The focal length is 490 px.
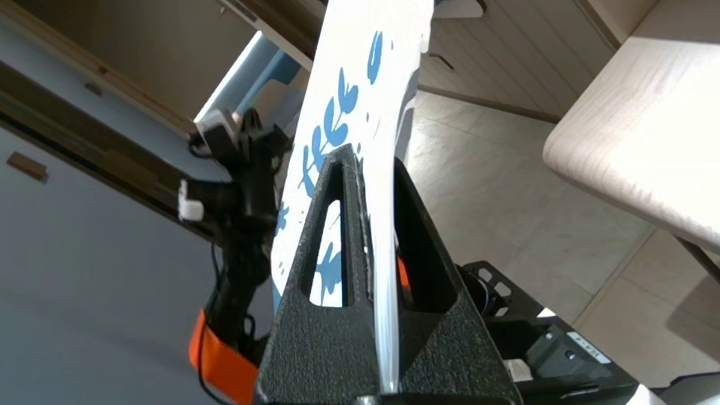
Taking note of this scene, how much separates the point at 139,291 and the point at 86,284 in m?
0.140

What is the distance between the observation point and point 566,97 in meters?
1.482

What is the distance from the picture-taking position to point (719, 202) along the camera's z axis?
0.509 meters

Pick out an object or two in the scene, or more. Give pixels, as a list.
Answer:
- printed bag (362, 55)

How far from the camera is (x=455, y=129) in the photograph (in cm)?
227.0

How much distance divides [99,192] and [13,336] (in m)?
0.694

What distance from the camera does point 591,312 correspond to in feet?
4.519

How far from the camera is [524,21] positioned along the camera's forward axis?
1247mm

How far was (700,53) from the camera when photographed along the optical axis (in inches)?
23.75

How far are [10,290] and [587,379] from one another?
0.825 m

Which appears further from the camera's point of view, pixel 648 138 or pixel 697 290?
pixel 697 290

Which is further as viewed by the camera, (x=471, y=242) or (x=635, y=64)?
(x=471, y=242)

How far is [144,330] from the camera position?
94.5 centimetres

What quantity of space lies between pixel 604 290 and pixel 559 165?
0.852 m

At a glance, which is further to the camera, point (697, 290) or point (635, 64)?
point (697, 290)

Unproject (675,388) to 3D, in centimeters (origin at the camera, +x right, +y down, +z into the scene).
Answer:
(55.7, 32.9, 93.3)

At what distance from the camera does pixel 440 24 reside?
5.393 ft

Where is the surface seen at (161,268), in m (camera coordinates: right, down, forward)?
(-0.503, 0.166, 1.212)
